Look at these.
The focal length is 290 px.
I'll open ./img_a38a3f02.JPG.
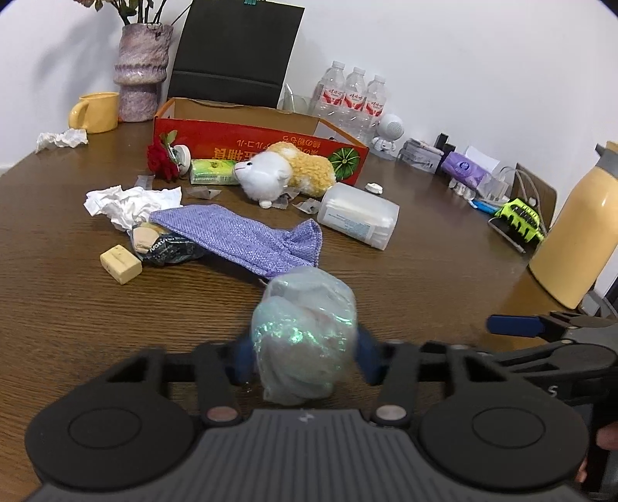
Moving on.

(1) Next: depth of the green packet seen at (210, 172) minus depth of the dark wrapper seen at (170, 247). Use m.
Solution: 0.132
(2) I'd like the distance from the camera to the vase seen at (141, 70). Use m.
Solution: 0.442
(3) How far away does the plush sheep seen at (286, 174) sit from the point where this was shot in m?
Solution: 0.315
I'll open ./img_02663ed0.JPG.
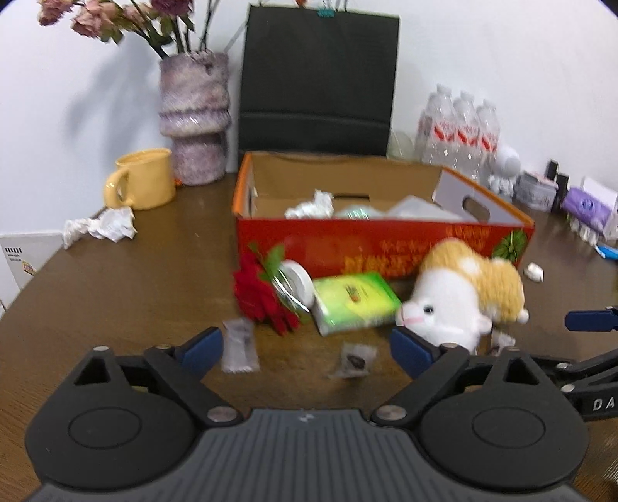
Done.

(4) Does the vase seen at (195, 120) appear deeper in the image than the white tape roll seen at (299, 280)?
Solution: yes
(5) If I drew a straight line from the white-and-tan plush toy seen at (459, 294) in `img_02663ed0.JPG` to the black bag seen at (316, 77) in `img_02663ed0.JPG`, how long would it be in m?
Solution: 0.393
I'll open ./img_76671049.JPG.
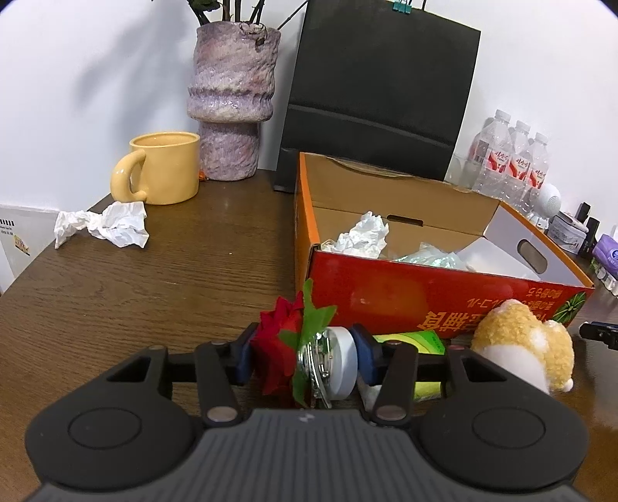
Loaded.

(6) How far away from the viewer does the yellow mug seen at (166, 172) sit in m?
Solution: 0.299
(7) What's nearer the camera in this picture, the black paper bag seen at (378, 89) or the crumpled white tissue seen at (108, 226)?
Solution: crumpled white tissue
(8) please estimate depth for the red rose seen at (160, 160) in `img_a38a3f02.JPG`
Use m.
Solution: 0.296
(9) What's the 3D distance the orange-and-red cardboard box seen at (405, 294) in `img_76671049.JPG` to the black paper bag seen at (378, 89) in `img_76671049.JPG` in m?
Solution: 0.308
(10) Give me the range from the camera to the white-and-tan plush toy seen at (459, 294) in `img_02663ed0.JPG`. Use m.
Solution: 0.183
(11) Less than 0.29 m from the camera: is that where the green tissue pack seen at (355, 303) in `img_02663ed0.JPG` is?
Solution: yes
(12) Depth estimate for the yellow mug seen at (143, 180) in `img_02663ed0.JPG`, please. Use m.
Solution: 0.364
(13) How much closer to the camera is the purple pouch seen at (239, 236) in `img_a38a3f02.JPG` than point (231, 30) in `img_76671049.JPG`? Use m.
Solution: 0.065
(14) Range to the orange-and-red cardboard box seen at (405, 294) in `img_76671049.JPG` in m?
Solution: 0.173
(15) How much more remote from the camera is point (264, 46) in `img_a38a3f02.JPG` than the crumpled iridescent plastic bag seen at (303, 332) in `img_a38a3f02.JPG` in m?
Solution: 0.375
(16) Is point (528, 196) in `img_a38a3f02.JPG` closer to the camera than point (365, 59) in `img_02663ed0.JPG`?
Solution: no
